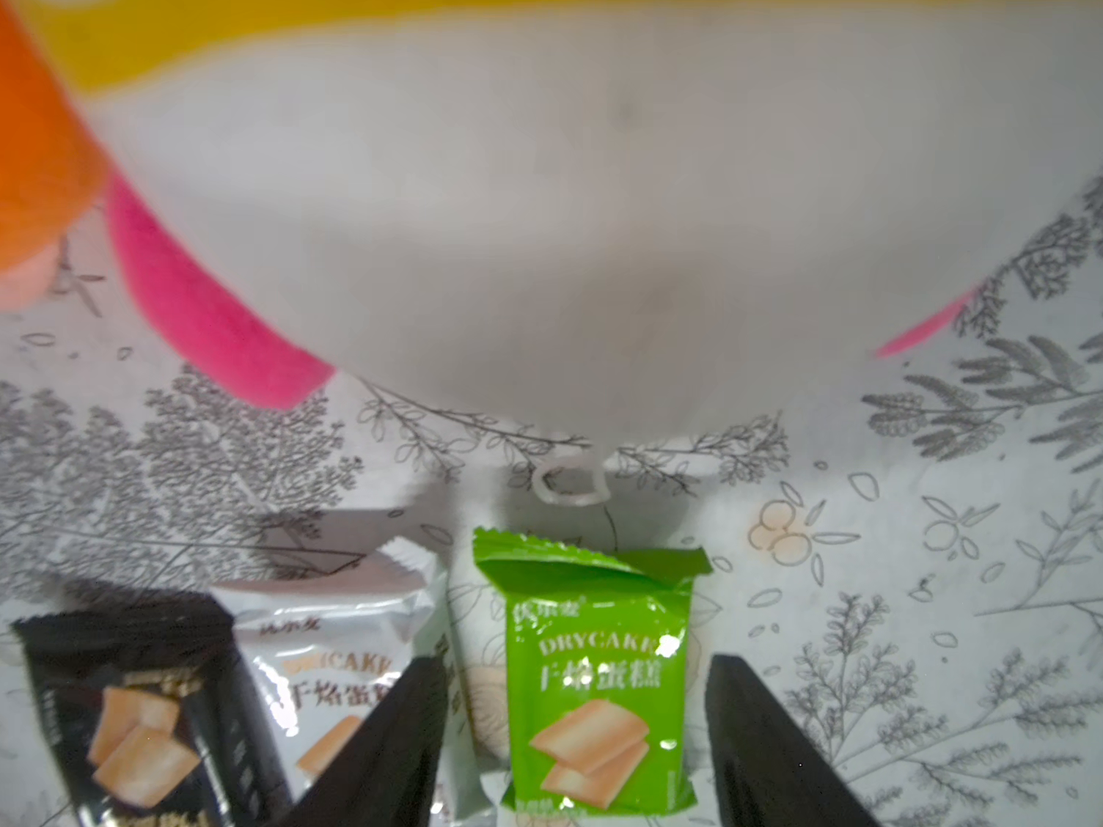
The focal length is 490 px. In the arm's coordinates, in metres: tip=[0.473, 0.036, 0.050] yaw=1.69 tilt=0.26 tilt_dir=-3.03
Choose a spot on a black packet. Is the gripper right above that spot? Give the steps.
Black packet: pixel (130, 724)
Where the gripper would land: (579, 626)
Offset right in the image ≈ -0.110 m
Offset up in the image ≈ -0.029 m
Image right, in the arm's axes = (cos(yaw), sin(yaw)) = (cos(1.69), sin(1.69)) = (-0.119, 0.993)
Image up, in the arm's axes = (-sin(yaw), cos(yaw)) = (-0.993, -0.119)
Move = offset right · image right + offset up · image up = -0.110 · (-0.119, 0.993) + (-0.029) · (-0.993, -0.119) = (0.042, -0.106) m
New position = tip + move = (0.473, 0.036) + (0.042, -0.106) = (0.515, -0.070) m
Distance to move = √(0.042² + (-0.106)²) = 0.114 m
Lined up (within 0.02 m)? 0.114 ≥ 0.02, so no
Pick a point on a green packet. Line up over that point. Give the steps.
Green packet: pixel (596, 677)
Where the gripper would land: (579, 626)
Offset right in the image ≈ 0.004 m
Offset up in the image ≈ -0.014 m
Image right, in the arm's axes = (cos(yaw), sin(yaw)) = (cos(1.69), sin(1.69)) = (-0.119, 0.993)
Image up, in the arm's axes = (-sin(yaw), cos(yaw)) = (-0.993, -0.119)
Move = offset right · image right + offset up · image up = 0.004 · (-0.119, 0.993) + (-0.014) · (-0.993, -0.119) = (0.013, 0.006) m
New position = tip + move = (0.473, 0.036) + (0.013, 0.006) = (0.486, 0.042) m
Distance to move = √(0.013² + 0.006²) = 0.014 m
Lined up before the move (within 0.02 m)? 0.014 < 0.02, so yes
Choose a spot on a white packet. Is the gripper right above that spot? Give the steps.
White packet: pixel (336, 649)
Where the gripper would land: (579, 626)
Offset right in the image ≈ -0.055 m
Offset up in the image ≈ -0.006 m
Image right, in the arm's axes = (cos(yaw), sin(yaw)) = (cos(1.69), sin(1.69)) = (-0.119, 0.993)
Image up, in the arm's axes = (-sin(yaw), cos(yaw)) = (-0.993, -0.119)
Move = offset right · image right + offset up · image up = -0.055 · (-0.119, 0.993) + (-0.006) · (-0.993, -0.119) = (0.013, -0.054) m
New position = tip + move = (0.473, 0.036) + (0.013, -0.054) = (0.486, -0.018) m
Distance to move = √(0.013² + (-0.054)²) = 0.056 m
Lined up (within 0.02 m)? 0.056 ≥ 0.02, so no
